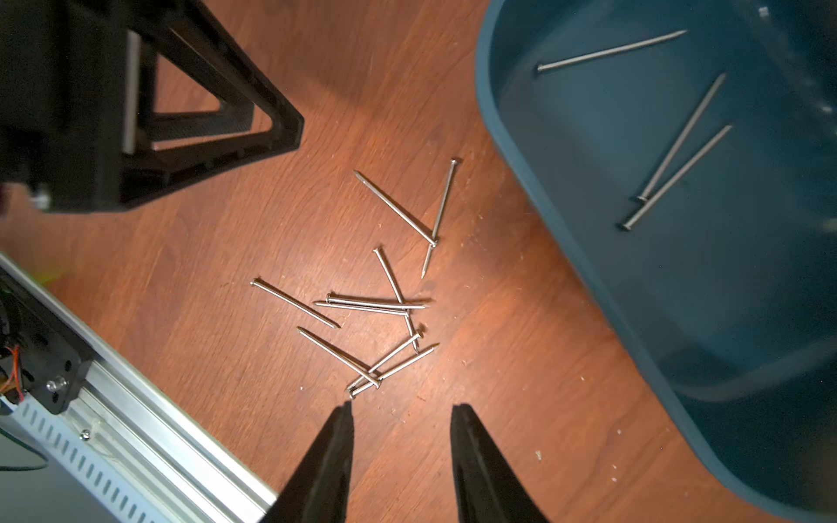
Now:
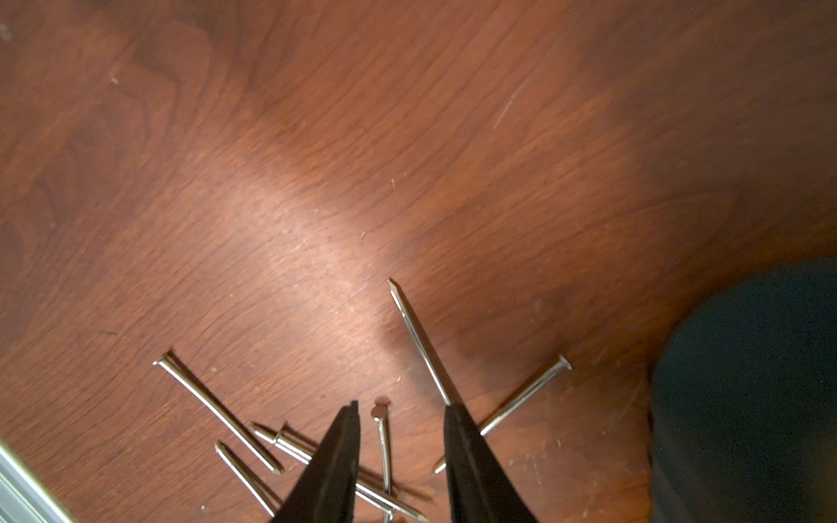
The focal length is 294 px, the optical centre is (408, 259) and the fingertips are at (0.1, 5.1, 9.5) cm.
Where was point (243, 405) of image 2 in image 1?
[305, 292]
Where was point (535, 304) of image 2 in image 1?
[427, 143]
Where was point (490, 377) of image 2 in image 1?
[425, 197]
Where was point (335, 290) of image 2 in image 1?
[330, 192]
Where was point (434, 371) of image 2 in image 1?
[396, 209]
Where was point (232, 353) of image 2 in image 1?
[290, 260]
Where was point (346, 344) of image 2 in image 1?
[346, 220]
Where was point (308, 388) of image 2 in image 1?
[336, 259]
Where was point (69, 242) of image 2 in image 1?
[197, 239]
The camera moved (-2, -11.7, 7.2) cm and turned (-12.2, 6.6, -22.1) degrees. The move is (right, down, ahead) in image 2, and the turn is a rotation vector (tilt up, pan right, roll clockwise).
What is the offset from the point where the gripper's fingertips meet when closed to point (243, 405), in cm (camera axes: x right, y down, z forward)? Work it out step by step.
In image 1: (305, 292)
Lens distortion: small
With the camera's turn undone = (305, 292) rotated by (12.2, -6.6, 22.1) degrees = (271, 180)
Parallax in y = 180 − 405 = -225 px
Pixels from centre = 180 − 259 = -79 px
Depth = (focal length × move down − pixels from centre × move ahead) ÷ parallax = (294 × (-11.7) − (-79) × 7.2) ÷ (-225) = (-3439.8 − (-568.8)) ÷ (-225) = -2871 ÷ (-225) = 12.8 cm
Right of the camera ≈ -7.2 cm
Down from the camera ≈ 6.0 cm
Offset = (right, down, depth) − fingertips = (-7.2, 6.0, 12.8) − (0.1, 5.1, 9.5) = (-7.3, 0.9, 3.3) cm
Would the fingertips close on that exact spot? no
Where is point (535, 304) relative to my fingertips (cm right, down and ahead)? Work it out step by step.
In image 1: (427, 143)
Lens distortion: small, but non-square pixels can throw off triangulation
Estimated depth ≈ 10.4 cm
Right of the camera = (x − centre x) × depth ÷ focal length = (535 − 408) × 10.4 ÷ 294 = 4.5 cm
Down from the camera = (y − centre y) × depth ÷ focal length = (304 − 259) × 10.4 ÷ 294 = 1.6 cm
Offset = (right, down, depth) − fingertips = (4.5, 1.6, 10.4) − (0.1, 5.1, 9.5) = (4.4, -3.5, 0.9) cm
Would the fingertips close on that exact spot? no
